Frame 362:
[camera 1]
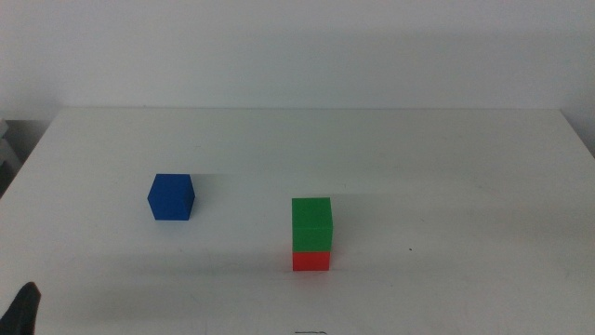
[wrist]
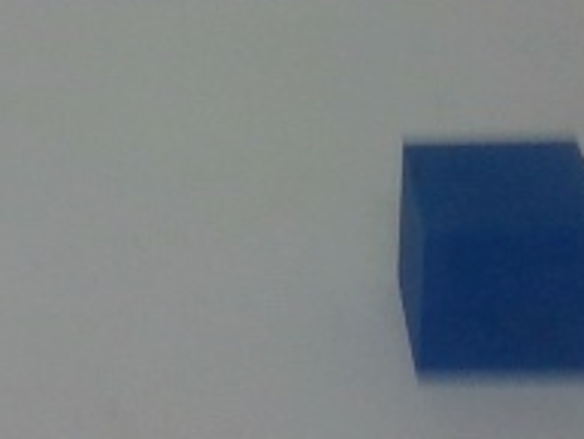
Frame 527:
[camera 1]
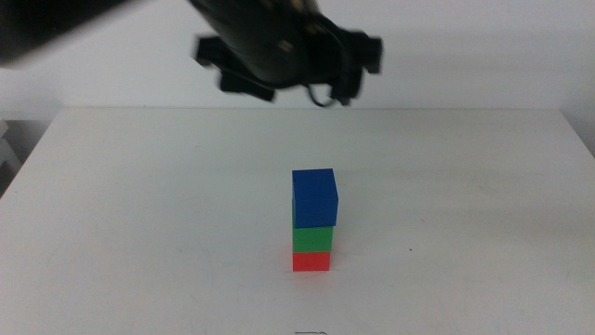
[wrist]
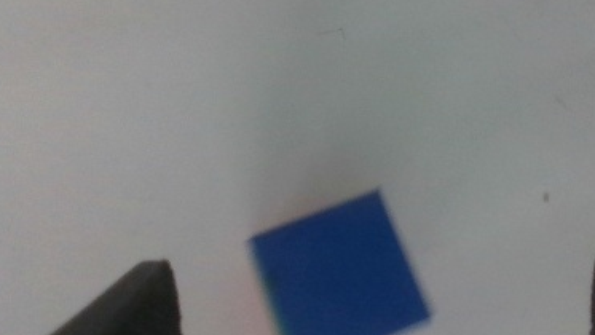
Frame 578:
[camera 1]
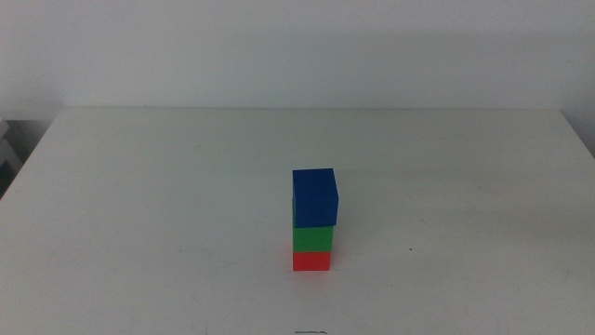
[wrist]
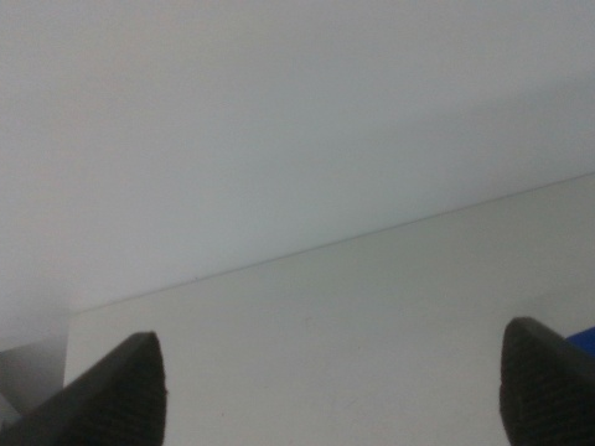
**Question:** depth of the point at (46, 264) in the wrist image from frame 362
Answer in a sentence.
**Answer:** The camera is 45.3 cm from the point at (46, 264) in the wrist image from frame 362.

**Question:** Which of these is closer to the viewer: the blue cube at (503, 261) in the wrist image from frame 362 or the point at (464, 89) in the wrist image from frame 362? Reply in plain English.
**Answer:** Closer: the blue cube at (503, 261) in the wrist image from frame 362

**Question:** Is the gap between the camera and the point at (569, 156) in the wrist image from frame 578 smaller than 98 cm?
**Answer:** Yep.

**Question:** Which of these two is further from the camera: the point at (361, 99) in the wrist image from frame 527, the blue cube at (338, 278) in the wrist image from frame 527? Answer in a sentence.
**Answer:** The farther one is the point at (361, 99) in the wrist image from frame 527.

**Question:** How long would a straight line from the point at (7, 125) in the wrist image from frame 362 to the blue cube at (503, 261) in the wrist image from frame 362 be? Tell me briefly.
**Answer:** Best guess: 24.0 cm.

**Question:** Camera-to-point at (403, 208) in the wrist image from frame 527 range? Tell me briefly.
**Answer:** Approximately 40.2 cm.

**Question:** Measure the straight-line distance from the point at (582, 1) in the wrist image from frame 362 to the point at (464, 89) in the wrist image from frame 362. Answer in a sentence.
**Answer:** I get 10.7 cm.

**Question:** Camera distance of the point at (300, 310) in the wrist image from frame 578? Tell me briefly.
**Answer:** Approximately 69.0 cm.

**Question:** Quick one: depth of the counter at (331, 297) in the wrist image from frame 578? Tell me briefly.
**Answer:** 69.6 cm or so.

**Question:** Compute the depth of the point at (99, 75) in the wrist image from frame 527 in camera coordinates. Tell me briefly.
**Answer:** Maybe 41.5 cm.

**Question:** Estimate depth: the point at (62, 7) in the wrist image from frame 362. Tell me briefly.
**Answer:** 64.2 cm, roughly.

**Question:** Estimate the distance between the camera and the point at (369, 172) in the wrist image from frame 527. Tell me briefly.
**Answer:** 40.8 cm from the camera.

